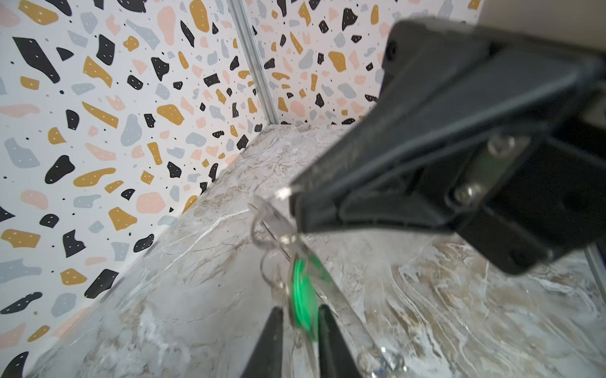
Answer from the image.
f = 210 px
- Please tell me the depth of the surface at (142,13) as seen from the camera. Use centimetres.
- 43.9 cm
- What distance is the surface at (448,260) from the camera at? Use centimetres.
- 31.3 cm
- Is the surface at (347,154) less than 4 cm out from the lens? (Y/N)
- N
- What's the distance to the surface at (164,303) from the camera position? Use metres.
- 0.375 m
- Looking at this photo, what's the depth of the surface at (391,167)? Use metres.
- 0.064 m
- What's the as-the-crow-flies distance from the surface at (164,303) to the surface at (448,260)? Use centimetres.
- 47.2 cm
